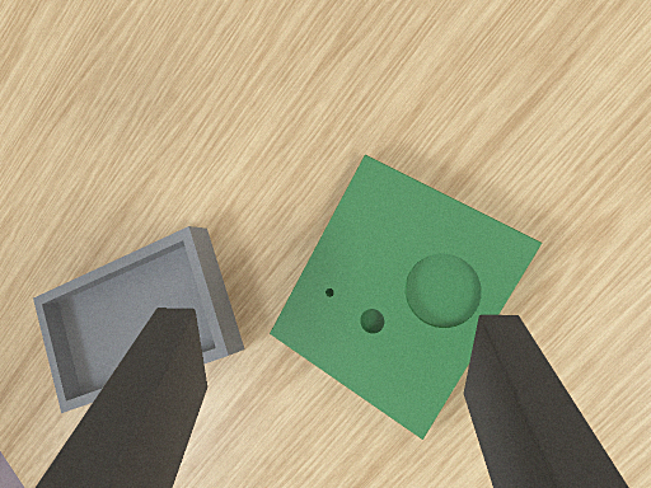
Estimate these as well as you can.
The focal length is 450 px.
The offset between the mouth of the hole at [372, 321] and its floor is 0.7 cm.
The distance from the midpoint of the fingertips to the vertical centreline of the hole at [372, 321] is 1.7 cm.
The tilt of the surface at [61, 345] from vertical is 1°.
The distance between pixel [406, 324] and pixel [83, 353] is 19.6 cm.
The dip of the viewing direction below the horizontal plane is 71°.
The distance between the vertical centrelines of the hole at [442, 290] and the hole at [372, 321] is 3.5 cm.
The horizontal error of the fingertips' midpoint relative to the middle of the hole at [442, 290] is 1.8 cm.
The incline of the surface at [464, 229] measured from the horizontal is 0°.
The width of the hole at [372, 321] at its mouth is 1.1 cm.
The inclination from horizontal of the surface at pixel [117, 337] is 0°.
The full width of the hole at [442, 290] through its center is 3.3 cm.
